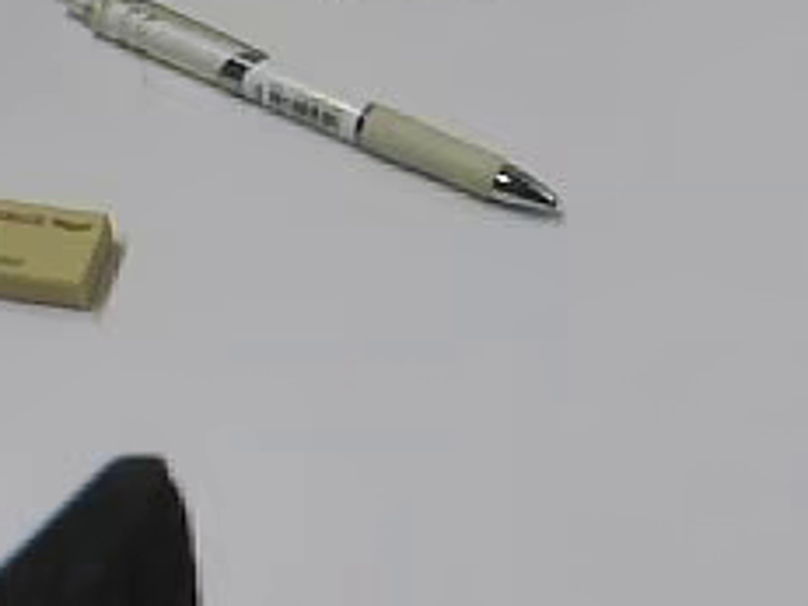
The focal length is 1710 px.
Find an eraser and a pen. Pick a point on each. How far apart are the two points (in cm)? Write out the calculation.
Eraser: at (19, 250), depth ≈ 39.6 cm
Pen: at (134, 22), depth ≈ 44.6 cm
Gap in the image plane ≈ 6.0 cm
Depth gap = 44.6 − 39.6 = 5.0 cm
Straight-line distance = √(gap in the image plane² + depth gap²) = √(6.0² + 5.0²) = 7.8 cm
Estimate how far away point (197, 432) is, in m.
0.382
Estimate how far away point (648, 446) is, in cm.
38.6
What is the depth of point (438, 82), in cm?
45.0
